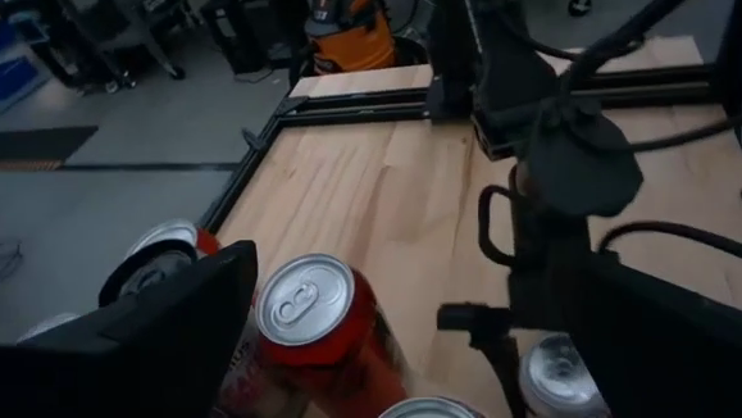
Query: If I push the silver can seen at 560,391 from its right side, will it move toward the centre or away from the centre of the photo?
Result: toward the centre
Query: Shifting the gripper to the camera's right: is that moving closer to the silver can seen at 560,391?
Result: yes
